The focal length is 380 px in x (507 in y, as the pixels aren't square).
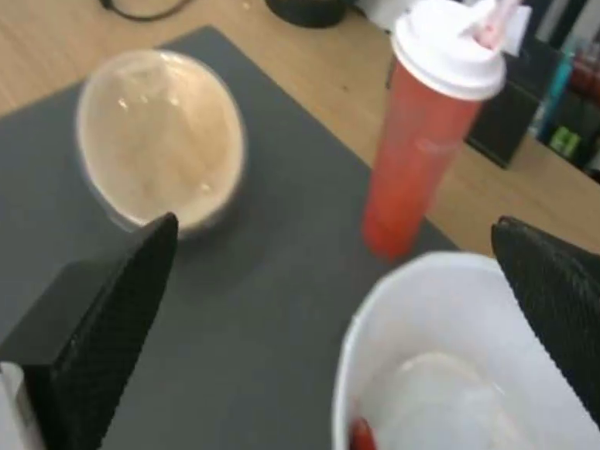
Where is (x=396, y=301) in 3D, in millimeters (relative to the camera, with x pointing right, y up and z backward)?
(76, -45, -295)

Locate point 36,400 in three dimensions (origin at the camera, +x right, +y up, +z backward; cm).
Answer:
(-4.8, -2.4, -6.8)

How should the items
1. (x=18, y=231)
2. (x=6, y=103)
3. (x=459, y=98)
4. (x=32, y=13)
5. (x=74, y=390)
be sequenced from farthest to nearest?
(x=32, y=13) → (x=6, y=103) → (x=18, y=231) → (x=459, y=98) → (x=74, y=390)

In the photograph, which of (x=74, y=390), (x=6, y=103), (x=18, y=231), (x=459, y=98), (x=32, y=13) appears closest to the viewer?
(x=74, y=390)

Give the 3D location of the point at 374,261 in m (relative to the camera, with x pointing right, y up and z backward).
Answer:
(0.081, -0.030, -0.410)

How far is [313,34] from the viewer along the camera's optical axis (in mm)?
646

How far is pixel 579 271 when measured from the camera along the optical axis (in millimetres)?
85

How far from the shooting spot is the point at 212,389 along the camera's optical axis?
31.7 cm

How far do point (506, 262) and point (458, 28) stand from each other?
217 millimetres

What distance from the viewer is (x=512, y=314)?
31.3cm

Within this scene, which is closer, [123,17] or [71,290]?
[71,290]

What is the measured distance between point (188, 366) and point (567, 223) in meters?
0.491

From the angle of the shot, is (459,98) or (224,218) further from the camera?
(224,218)

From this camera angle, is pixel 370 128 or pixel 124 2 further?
pixel 124 2

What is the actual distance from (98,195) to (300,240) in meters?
0.198

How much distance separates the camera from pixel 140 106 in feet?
1.396

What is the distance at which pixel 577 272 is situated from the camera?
8.5 centimetres

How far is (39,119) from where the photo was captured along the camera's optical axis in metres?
0.449

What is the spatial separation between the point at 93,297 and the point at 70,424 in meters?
0.019

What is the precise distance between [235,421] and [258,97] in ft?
1.110

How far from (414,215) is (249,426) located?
8.38 inches

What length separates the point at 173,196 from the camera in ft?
1.265

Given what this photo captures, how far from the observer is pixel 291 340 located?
0.350 meters
